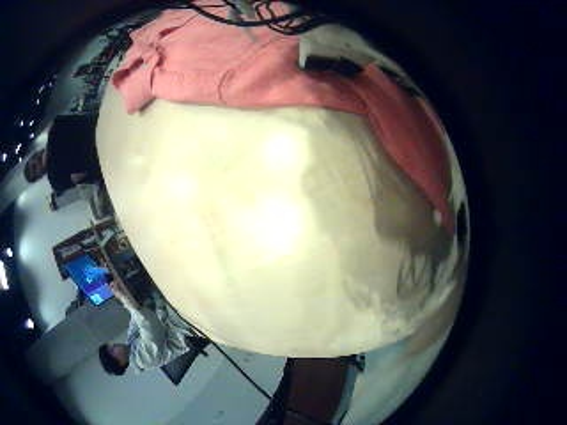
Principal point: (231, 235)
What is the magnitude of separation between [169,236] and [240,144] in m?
0.13

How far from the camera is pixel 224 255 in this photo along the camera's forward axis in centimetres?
11.8

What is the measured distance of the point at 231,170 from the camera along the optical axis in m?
0.08

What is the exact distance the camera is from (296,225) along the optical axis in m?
0.08

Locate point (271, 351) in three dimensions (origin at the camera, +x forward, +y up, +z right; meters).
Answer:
(0.154, -0.176, 0.061)

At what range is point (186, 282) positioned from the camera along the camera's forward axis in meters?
0.18

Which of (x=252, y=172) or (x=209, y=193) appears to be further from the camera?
(x=209, y=193)

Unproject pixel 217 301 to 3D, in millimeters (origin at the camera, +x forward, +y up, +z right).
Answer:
(160, -86, -19)

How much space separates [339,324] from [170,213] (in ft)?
0.66

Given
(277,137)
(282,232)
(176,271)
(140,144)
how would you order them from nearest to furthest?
1. (277,137)
2. (282,232)
3. (140,144)
4. (176,271)

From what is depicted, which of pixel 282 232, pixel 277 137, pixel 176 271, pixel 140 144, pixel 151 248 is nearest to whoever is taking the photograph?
pixel 277 137

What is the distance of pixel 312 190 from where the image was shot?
63 millimetres

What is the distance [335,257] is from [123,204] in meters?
0.33

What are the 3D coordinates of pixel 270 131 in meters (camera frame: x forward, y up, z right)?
(0.061, 0.058, 0.022)

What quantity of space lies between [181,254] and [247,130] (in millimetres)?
144

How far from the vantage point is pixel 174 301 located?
26.4 cm

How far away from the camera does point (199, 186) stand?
0.10 meters

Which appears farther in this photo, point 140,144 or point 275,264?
point 140,144

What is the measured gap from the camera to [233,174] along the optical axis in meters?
0.08

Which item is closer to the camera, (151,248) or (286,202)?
(286,202)

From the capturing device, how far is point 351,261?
0.06 metres

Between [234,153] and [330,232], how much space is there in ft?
0.25

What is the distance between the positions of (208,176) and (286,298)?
11.7 centimetres
